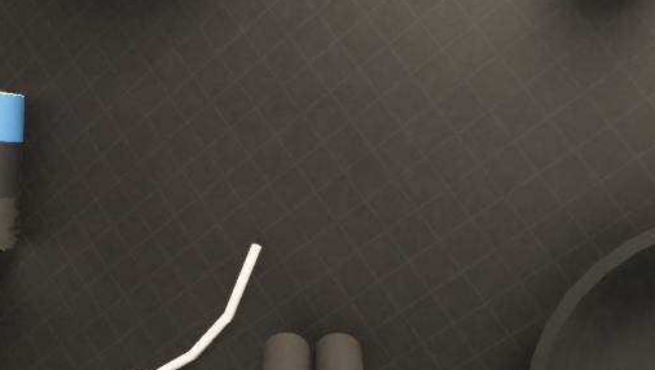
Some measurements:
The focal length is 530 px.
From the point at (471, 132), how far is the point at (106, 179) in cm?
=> around 11.3 centimetres
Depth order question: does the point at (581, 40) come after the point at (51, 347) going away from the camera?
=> no
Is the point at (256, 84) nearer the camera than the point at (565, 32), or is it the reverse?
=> the point at (565, 32)
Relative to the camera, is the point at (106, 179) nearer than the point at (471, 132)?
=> no
